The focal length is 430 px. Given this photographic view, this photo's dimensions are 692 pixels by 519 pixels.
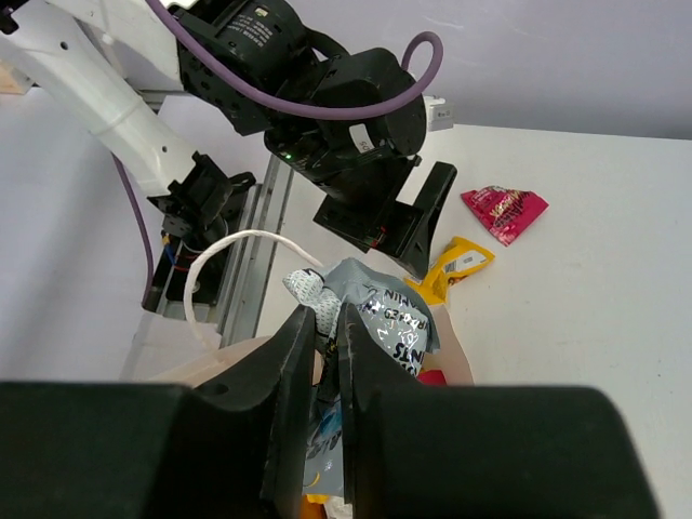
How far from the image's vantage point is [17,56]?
35.9 centimetres

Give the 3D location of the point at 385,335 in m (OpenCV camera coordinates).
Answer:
(0.013, 0.023, 0.137)

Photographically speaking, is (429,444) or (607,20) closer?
(429,444)

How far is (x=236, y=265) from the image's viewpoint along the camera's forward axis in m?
0.585

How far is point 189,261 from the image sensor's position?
574mm

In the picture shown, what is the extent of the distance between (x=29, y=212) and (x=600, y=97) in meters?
0.935

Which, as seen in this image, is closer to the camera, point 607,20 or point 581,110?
point 607,20

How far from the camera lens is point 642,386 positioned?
0.495m

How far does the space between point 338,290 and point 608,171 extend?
0.684 meters

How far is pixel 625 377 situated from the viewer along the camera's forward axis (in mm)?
500

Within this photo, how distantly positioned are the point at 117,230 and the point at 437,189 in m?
0.495

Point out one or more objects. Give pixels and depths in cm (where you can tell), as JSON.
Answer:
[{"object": "shiny silver-grey packet", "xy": [389, 319], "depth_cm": 13.9}, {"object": "white string handle", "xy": [247, 234]}, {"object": "small pink-red pack", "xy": [503, 208], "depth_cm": 59.9}]

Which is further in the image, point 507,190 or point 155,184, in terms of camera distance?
point 507,190

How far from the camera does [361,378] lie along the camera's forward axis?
0.081 meters

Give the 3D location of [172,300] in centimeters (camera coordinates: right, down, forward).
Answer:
(-23.1, 4.5, 56.1)

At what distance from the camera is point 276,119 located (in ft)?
0.981

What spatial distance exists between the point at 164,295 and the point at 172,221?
0.116 m

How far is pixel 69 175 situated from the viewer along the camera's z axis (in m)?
0.691
